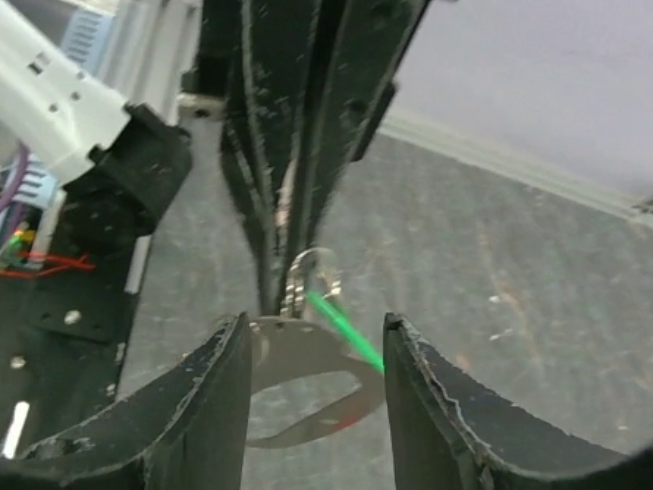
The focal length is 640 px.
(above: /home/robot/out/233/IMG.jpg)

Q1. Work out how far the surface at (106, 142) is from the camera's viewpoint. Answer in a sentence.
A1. Along the camera's viewing axis, the surface at (106, 142) is 43cm out.

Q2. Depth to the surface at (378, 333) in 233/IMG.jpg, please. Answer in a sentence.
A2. The picture puts the surface at (378, 333) in 233/IMG.jpg at a depth of 63cm.

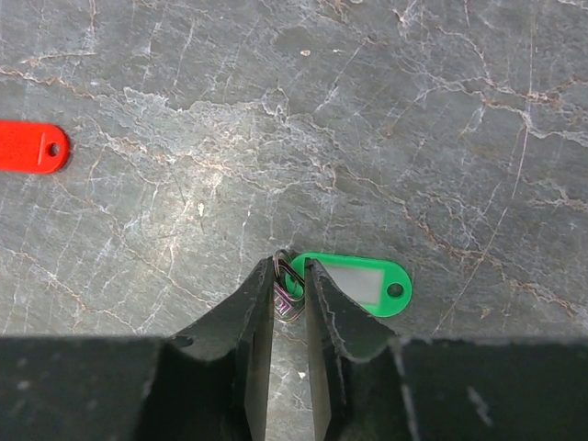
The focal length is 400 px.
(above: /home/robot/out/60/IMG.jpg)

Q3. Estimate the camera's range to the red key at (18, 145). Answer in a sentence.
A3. By my estimate, the red key at (18, 145) is 17cm from the camera.

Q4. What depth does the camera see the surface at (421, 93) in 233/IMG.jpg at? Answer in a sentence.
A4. The scene depth at the surface at (421, 93) in 233/IMG.jpg is 82cm.

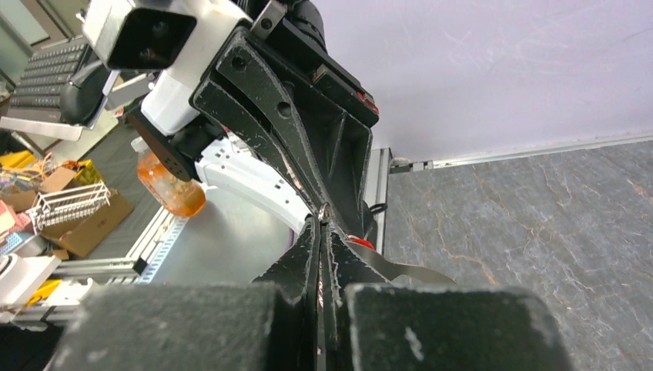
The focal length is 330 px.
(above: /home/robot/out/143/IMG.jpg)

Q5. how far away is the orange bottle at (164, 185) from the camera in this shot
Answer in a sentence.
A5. The depth of the orange bottle at (164, 185) is 71cm.

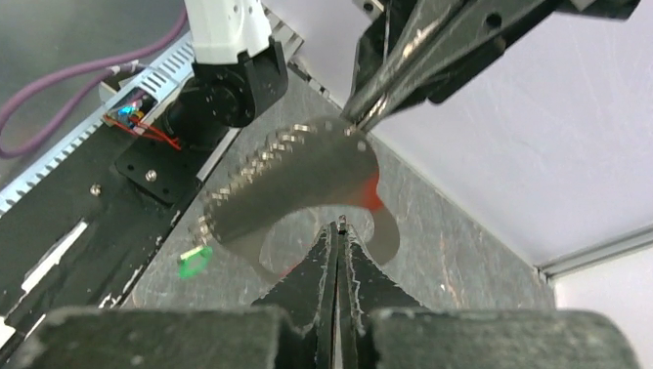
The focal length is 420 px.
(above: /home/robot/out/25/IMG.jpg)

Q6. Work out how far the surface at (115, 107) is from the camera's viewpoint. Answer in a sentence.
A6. Looking through the camera, the surface at (115, 107) is about 45cm away.

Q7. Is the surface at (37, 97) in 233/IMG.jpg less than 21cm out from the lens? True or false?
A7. False

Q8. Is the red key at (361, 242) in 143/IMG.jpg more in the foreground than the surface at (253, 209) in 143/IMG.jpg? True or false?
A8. True

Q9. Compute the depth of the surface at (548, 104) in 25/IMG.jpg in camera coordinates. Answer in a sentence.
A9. The surface at (548, 104) in 25/IMG.jpg sits 67cm from the camera.

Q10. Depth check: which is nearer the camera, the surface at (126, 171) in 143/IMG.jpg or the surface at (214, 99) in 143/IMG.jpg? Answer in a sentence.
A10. Looking at the surface at (126, 171) in 143/IMG.jpg and the surface at (214, 99) in 143/IMG.jpg, the camera sits closer to the surface at (214, 99) in 143/IMG.jpg.

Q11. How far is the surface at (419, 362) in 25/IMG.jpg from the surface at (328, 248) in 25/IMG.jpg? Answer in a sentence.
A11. A straight line from the surface at (419, 362) in 25/IMG.jpg to the surface at (328, 248) in 25/IMG.jpg would be 9cm long.

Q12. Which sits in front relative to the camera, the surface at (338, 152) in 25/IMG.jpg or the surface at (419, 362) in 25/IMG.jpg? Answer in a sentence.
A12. Comparing the surface at (338, 152) in 25/IMG.jpg and the surface at (419, 362) in 25/IMG.jpg, the smaller distance from the camera belongs to the surface at (419, 362) in 25/IMG.jpg.

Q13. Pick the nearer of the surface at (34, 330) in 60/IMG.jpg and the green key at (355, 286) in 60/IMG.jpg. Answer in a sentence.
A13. The nearer to the camera, of the surface at (34, 330) in 60/IMG.jpg and the green key at (355, 286) in 60/IMG.jpg, is the green key at (355, 286) in 60/IMG.jpg.

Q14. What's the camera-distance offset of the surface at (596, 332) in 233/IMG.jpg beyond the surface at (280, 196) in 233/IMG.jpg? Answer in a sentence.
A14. The depth gap between the surface at (280, 196) in 233/IMG.jpg and the farther surface at (596, 332) in 233/IMG.jpg is 55cm.

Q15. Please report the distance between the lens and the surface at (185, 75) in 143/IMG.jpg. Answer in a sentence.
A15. Measured from the camera, the surface at (185, 75) in 143/IMG.jpg is 19cm away.

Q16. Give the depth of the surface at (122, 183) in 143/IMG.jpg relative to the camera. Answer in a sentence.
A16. Looking through the camera, the surface at (122, 183) in 143/IMG.jpg is about 291cm away.

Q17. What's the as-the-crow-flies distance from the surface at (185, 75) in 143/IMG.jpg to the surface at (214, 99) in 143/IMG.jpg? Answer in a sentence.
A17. The distance separating the surface at (185, 75) in 143/IMG.jpg and the surface at (214, 99) in 143/IMG.jpg is roughly 3cm.

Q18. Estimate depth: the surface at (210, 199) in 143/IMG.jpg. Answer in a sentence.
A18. Along the camera's viewing axis, the surface at (210, 199) in 143/IMG.jpg is 81cm out.

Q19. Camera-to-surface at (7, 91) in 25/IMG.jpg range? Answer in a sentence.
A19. The surface at (7, 91) in 25/IMG.jpg is at a depth of 40cm.

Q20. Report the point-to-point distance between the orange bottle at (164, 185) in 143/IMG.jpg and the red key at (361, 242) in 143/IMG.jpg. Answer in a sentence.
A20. The distance separating the orange bottle at (164, 185) in 143/IMG.jpg and the red key at (361, 242) in 143/IMG.jpg is roughly 65cm.

